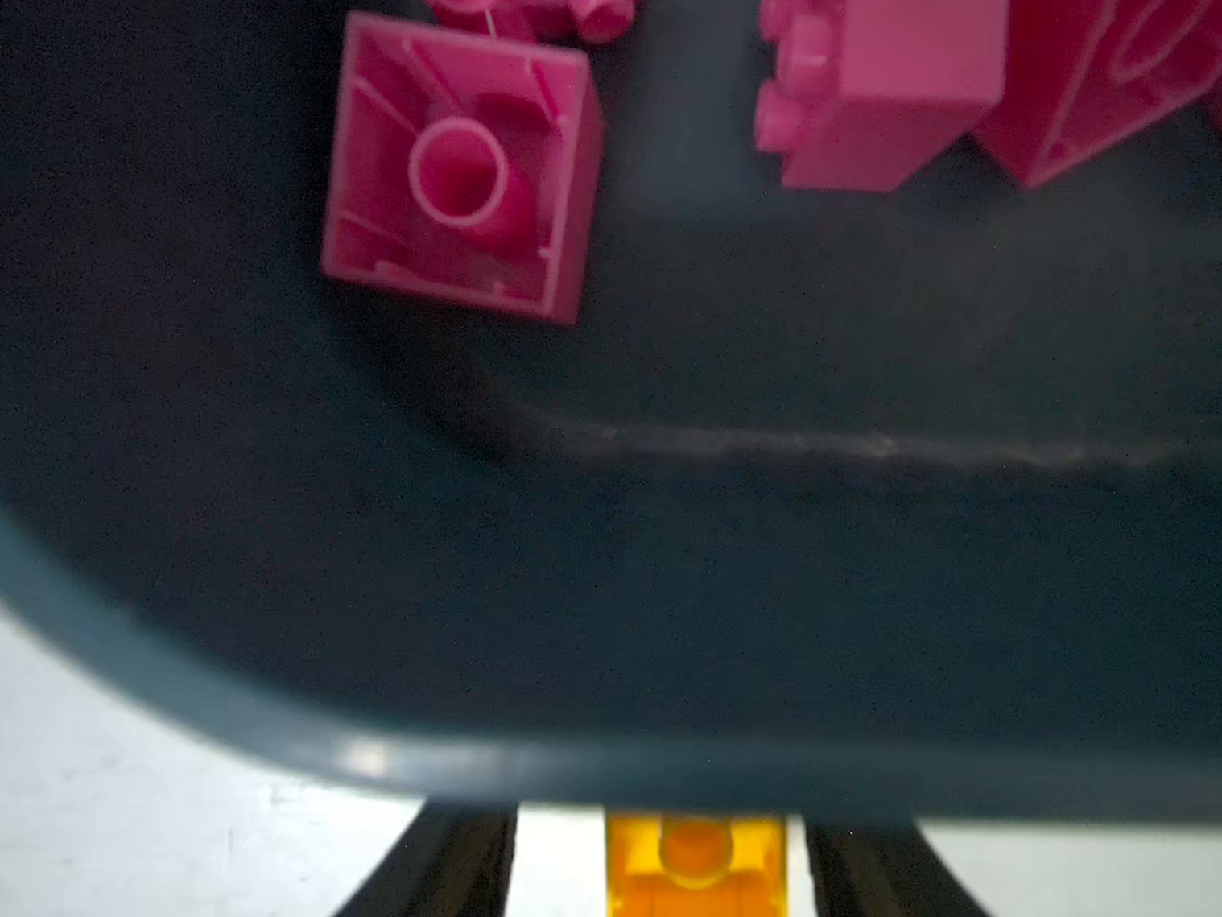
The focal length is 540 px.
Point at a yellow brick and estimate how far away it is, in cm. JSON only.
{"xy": [695, 867], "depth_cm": 9.5}
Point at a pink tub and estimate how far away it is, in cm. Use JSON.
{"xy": [646, 770], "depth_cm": 3.7}
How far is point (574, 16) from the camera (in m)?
0.08
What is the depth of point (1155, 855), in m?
0.11
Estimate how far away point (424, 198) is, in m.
0.07
